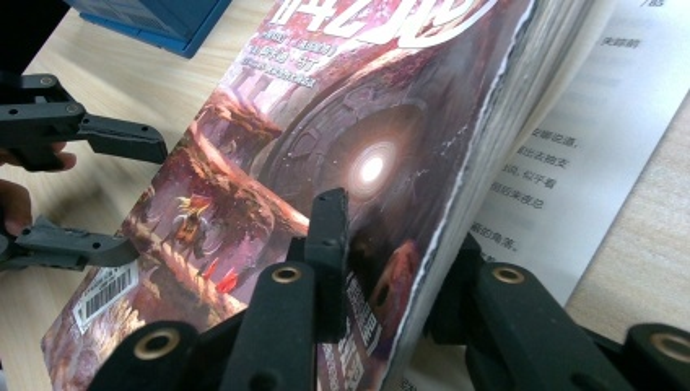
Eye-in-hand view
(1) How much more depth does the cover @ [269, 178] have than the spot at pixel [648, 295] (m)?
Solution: 0.063
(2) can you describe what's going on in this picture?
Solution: a black gripper is reaching over a thick magazine with colorful fantasy-style artwork on a light wood surface. a white sheet with printed text lies next to it, and part of a blue object shows at the top. on the left, another black two-fingered gripper is visible with someone's fingers beside it.
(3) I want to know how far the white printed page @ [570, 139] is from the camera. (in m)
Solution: 0.107
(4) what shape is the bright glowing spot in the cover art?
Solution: roughly round
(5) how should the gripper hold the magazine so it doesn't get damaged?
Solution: gently, without creasing the pages
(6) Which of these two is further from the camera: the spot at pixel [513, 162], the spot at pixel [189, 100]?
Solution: spot at pixel [189, 100]
